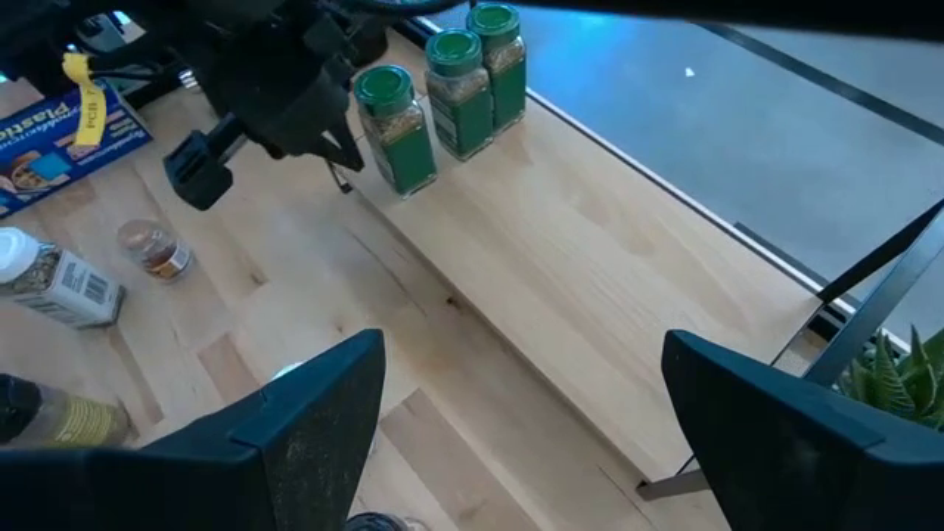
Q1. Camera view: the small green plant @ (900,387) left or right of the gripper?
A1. Right.

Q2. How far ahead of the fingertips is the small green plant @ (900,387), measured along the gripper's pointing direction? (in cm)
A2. 16 cm.

